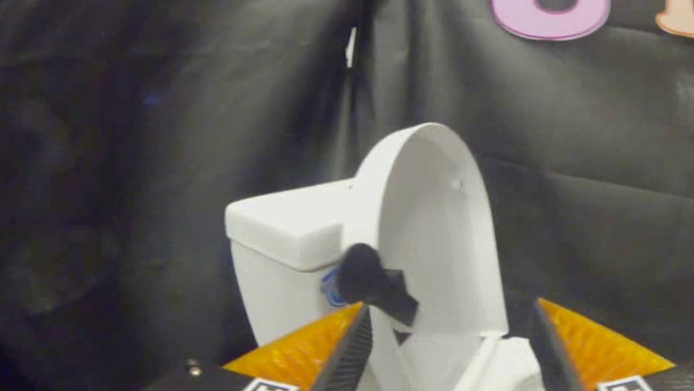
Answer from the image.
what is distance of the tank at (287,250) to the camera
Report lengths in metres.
~0.262 metres
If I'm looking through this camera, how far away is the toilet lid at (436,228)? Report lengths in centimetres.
~43.7 centimetres
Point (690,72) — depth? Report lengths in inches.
~14.8 inches
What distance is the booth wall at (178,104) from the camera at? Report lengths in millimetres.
~505 millimetres
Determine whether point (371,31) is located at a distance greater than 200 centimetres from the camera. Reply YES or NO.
NO
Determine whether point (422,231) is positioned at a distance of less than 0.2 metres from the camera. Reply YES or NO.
NO
